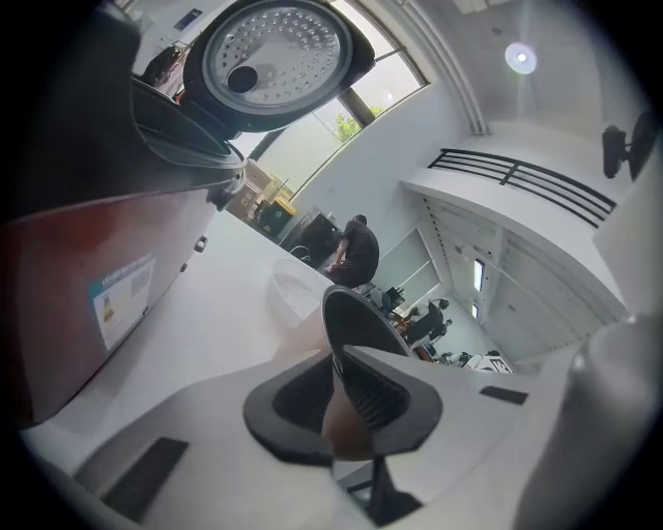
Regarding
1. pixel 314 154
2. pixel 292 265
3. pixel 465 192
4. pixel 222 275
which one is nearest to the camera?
pixel 222 275

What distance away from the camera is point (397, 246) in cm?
357.4

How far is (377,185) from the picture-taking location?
2.619m

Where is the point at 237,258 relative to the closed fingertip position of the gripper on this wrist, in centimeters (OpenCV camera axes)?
(-22.1, -7.4, 20.3)

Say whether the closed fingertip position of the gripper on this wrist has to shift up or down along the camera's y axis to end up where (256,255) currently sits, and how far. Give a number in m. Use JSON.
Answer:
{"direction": "up", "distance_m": 0.086}

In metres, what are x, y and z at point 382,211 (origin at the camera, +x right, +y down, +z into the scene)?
(0.961, -1.111, 2.923)

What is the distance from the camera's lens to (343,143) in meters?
2.328

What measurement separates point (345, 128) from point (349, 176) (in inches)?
35.37

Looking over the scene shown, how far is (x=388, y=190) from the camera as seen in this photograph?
2.709 m

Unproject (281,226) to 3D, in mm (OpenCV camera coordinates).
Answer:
(-828, -648, 2325)

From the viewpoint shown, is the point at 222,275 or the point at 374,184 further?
the point at 374,184

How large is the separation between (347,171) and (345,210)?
2.273ft

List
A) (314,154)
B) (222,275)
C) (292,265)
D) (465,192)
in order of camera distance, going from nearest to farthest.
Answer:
(222,275) → (292,265) → (465,192) → (314,154)

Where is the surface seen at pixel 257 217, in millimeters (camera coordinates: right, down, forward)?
(-1135, -736, 2114)

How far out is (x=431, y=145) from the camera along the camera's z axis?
7.549 feet

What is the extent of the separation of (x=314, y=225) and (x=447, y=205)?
2364 millimetres

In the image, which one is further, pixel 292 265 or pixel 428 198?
pixel 428 198

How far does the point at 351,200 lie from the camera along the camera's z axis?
105.48 inches

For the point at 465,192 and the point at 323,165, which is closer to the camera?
the point at 465,192

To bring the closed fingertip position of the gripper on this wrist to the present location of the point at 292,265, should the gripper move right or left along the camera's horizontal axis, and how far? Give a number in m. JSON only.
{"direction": "left", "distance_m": 0.121}

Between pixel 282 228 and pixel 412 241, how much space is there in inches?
119.23

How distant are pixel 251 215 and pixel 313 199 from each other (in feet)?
3.487

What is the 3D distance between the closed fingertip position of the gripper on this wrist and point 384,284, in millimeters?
4315

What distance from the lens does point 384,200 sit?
2.795 metres

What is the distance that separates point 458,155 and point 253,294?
376.9 centimetres

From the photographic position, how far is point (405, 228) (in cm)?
326.2

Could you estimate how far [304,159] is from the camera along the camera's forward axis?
7.721 feet
